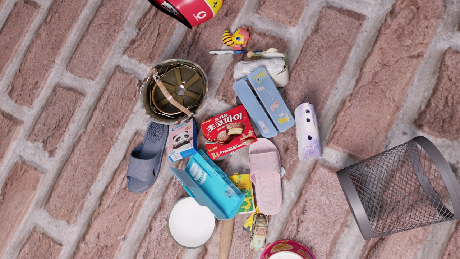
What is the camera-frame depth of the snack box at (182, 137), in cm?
105.3
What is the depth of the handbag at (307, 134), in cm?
96.4
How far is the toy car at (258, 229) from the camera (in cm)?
97.9
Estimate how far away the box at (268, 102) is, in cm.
99.5
